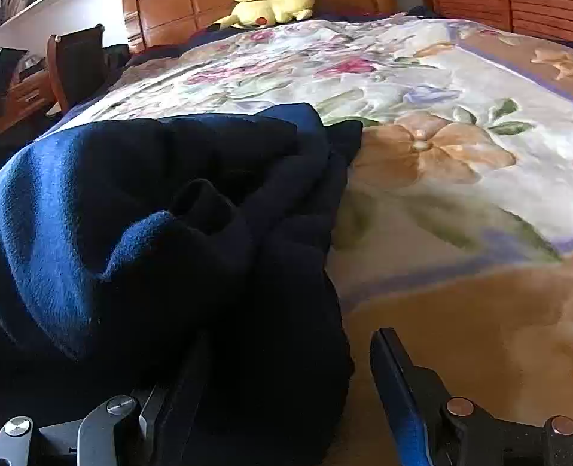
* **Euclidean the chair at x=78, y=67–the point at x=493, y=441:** 182.8cm.
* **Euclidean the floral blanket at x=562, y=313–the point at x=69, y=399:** 19.2cm.
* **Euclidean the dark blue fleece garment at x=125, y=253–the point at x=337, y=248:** 14.0cm.
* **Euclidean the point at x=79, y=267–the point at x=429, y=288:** 14.2cm.
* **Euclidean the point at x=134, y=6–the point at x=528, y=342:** 221.1cm.
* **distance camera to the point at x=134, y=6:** 170.1cm.
